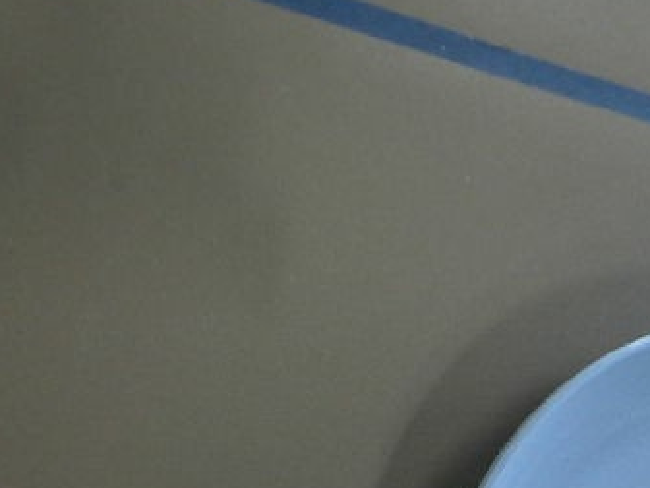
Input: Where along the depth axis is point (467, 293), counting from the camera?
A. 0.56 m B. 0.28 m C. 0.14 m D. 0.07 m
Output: B
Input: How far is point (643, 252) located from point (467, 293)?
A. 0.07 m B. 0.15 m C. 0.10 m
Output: A
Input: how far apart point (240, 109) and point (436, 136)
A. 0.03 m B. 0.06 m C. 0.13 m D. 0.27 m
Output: B
